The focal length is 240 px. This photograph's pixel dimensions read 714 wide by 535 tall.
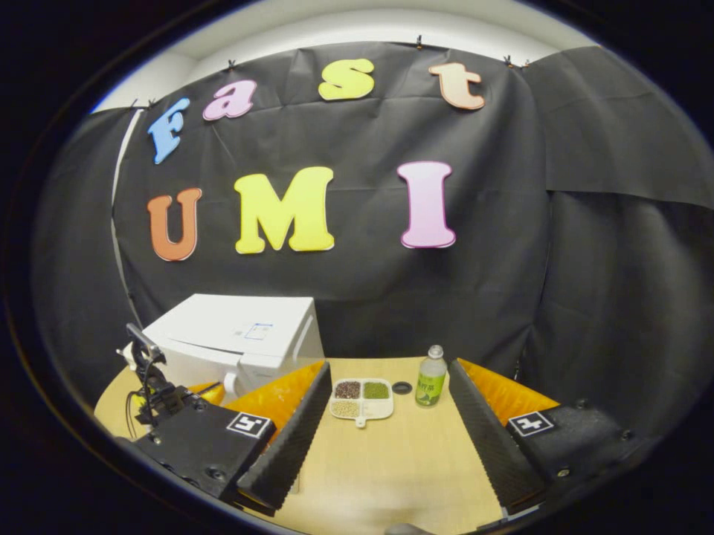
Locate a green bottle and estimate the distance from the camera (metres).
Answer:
[431, 379], 0.428 metres

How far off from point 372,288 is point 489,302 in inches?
15.92

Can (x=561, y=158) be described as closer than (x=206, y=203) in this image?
Yes

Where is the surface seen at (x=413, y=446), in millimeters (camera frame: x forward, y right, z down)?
(355, 104, 427)

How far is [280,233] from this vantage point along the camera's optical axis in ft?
2.46

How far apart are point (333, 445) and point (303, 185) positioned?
0.81 metres

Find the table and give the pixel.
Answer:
(394, 461)

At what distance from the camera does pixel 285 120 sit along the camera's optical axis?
652 mm

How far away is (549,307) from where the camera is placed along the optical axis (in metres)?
0.60

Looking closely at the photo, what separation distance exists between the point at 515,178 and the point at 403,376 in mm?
811

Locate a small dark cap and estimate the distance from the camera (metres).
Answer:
(402, 387), 0.562 metres

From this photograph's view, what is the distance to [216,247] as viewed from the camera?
743mm

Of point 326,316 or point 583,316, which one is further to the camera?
point 326,316

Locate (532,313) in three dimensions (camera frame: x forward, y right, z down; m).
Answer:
(0.683, 0.635, 0.192)

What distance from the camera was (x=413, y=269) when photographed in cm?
72.6

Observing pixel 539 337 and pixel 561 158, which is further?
pixel 539 337

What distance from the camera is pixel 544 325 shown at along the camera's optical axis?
0.61m

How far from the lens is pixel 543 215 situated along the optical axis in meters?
0.61

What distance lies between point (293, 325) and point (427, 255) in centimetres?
45.7

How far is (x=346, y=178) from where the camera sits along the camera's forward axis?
0.70 metres
